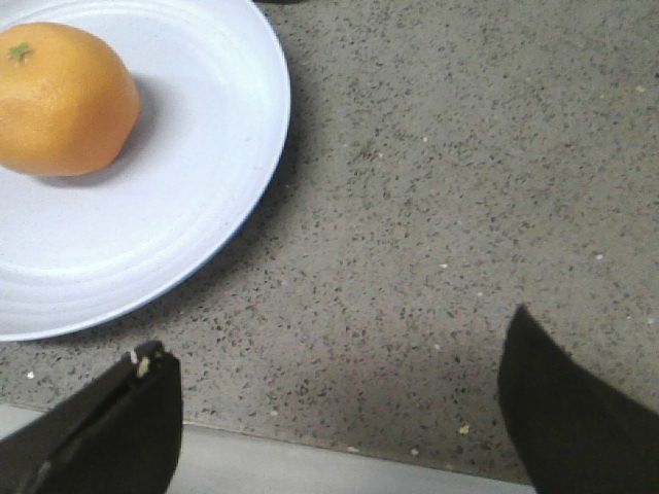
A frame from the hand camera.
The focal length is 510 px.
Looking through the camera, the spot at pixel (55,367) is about 0.23m away.
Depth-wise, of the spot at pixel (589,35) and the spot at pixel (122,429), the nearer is the spot at pixel (122,429).
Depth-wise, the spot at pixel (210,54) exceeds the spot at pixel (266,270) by 0.04m.
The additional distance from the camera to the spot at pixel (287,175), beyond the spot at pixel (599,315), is 0.04m.
